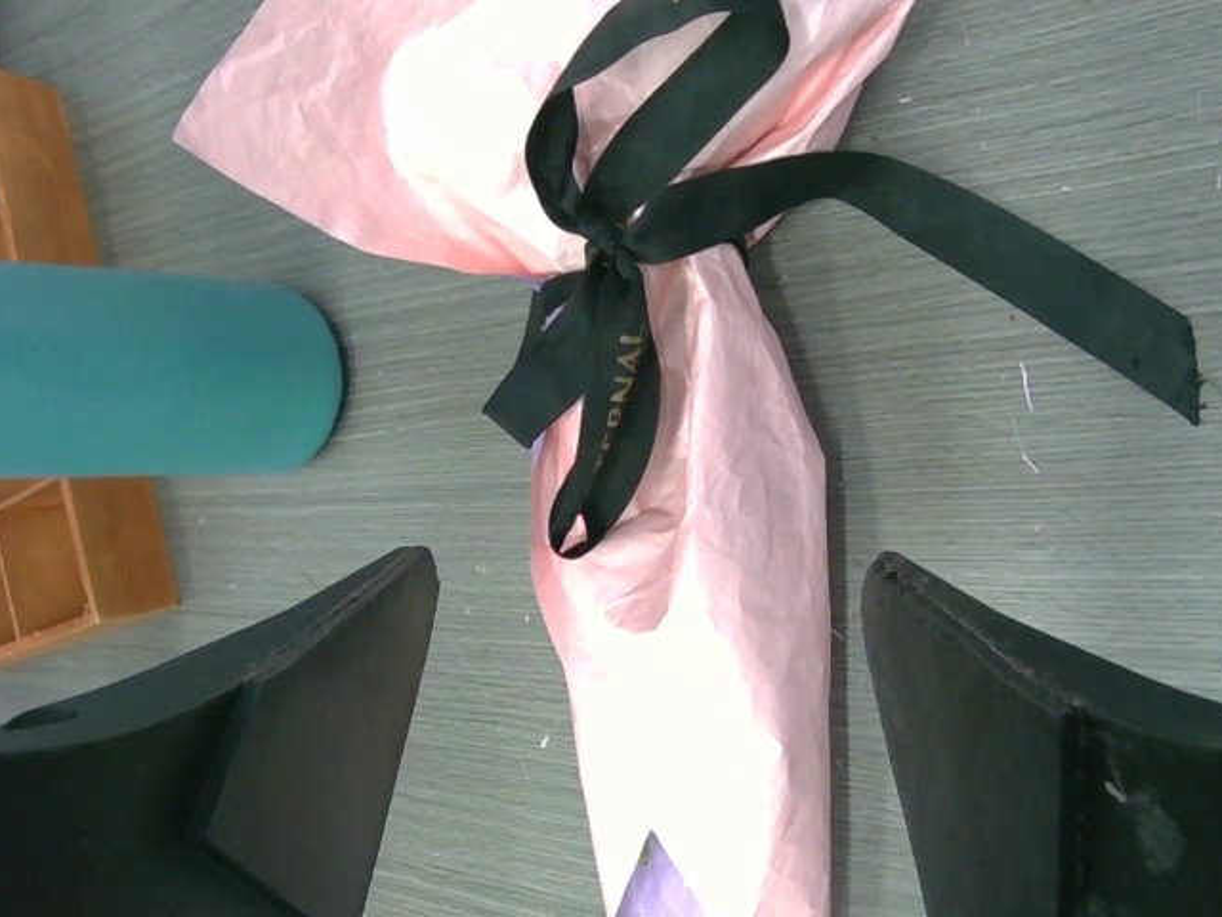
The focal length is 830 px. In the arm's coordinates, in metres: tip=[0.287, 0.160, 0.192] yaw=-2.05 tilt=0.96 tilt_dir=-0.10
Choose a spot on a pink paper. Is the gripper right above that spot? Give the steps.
Pink paper: pixel (367, 100)
Going straight down, the gripper lands at: (875, 513)
Offset right in the picture ≈ -0.144 m
Offset up in the picture ≈ 0.140 m
Picture right, in the arm's axes = (cos(yaw), sin(yaw)) = (cos(-2.05), sin(-2.05)) = (-0.461, -0.887)
Picture up, in the arm's axes = (-sin(yaw), cos(yaw)) = (0.887, -0.461)
Move = offset right × picture right + offset up × picture up = -0.144 × (-0.461, -0.887) + 0.140 × (0.887, -0.461) = (0.191, 0.063) m
Target = tip + move = (0.287, 0.160) + (0.191, 0.063) = (0.478, 0.223) m
Length of the move = √(0.191² + 0.063²) = 0.201 m
Lined up (within 0.02 m)? 0.201 ≥ 0.02, so no
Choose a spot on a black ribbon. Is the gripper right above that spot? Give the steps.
Black ribbon: pixel (587, 358)
Going straight down, the gripper lands at: (875, 513)
Offset right in the picture ≈ -0.081 m
Offset up in the picture ≈ 0.055 m
Picture right, in the arm's axes = (cos(yaw), sin(yaw)) = (cos(-2.05), sin(-2.05)) = (-0.461, -0.887)
Picture up, in the arm's axes = (-sin(yaw), cos(yaw)) = (0.887, -0.461)
Move = offset right × picture right + offset up × picture up = -0.081 × (-0.461, -0.887) + 0.055 × (0.887, -0.461) = (0.086, 0.046) m
Target = tip + move = (0.287, 0.160) + (0.086, 0.046) = (0.373, 0.206) m
Length of the move = √(0.086² + 0.046²) = 0.098 m
Lined up (within 0.02 m)? 0.098 ≥ 0.02, so no
